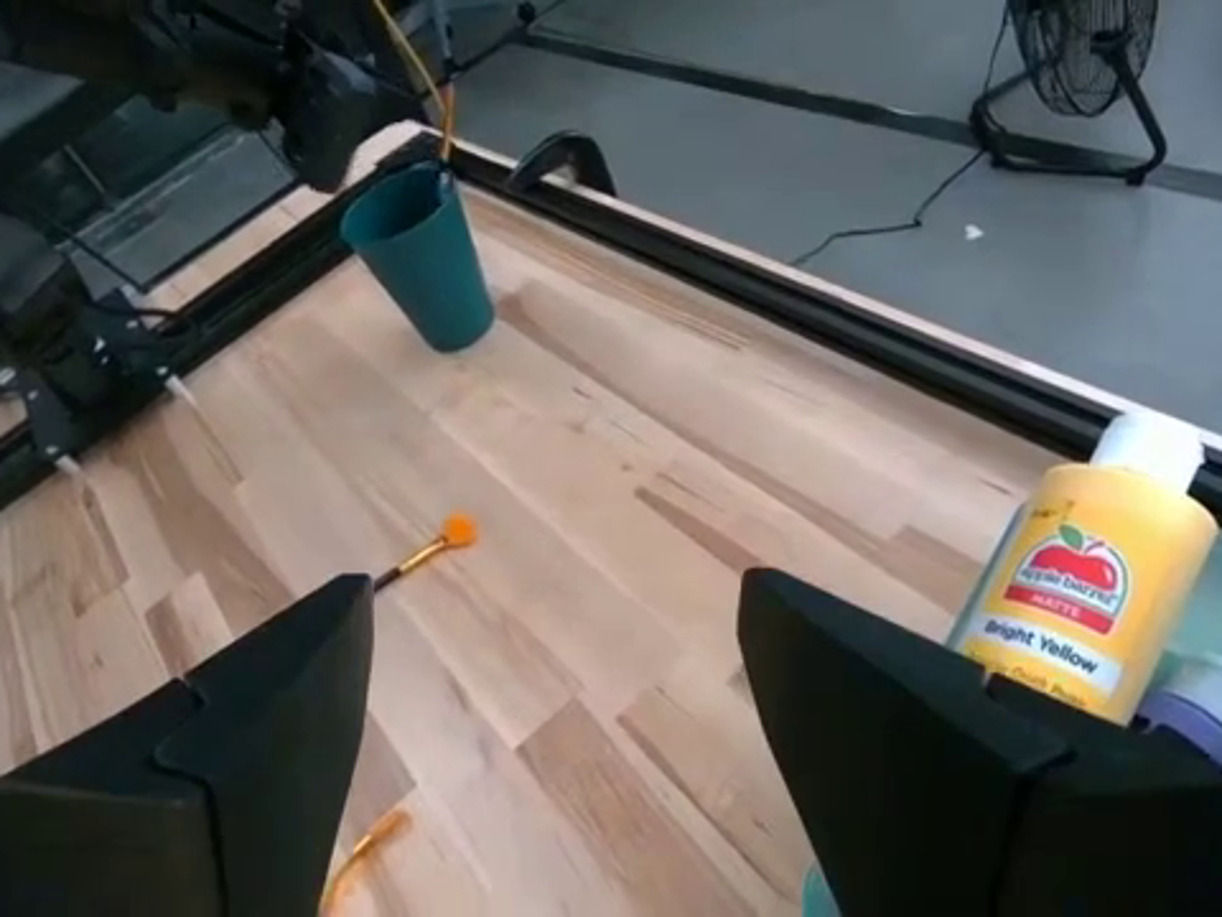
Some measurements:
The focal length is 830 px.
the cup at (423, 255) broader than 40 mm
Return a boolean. true
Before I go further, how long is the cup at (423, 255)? 128 mm
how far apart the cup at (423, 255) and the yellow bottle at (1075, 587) 388 mm
